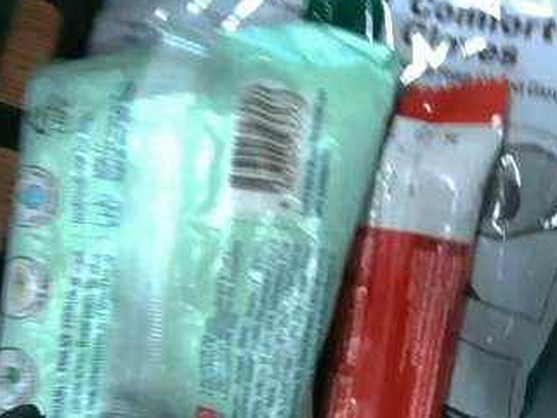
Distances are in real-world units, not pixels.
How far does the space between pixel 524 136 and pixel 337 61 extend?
4.2cm

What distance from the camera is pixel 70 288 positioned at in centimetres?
12.1

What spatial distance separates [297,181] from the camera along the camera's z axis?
4.30 inches

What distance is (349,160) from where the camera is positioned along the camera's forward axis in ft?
0.36

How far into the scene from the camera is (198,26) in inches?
5.44

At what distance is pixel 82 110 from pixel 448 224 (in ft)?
0.26

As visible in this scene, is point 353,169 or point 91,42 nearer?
point 353,169

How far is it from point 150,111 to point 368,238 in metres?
0.05

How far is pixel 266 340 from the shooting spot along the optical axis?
4.27 inches

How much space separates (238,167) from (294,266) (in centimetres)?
2.2

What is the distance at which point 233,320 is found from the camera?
11.0cm

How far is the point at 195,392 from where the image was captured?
111mm

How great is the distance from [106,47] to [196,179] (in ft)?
0.18

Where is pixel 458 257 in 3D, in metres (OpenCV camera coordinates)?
(0.036, 0.010, 0.109)

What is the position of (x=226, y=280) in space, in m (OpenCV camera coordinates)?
(-0.010, 0.014, 0.111)

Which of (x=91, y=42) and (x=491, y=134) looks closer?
(x=491, y=134)

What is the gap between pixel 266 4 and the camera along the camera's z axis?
136 millimetres

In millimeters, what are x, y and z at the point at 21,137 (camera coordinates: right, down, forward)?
(-63, -17, 148)

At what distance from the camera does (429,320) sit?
109 mm

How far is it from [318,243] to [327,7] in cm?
5.9
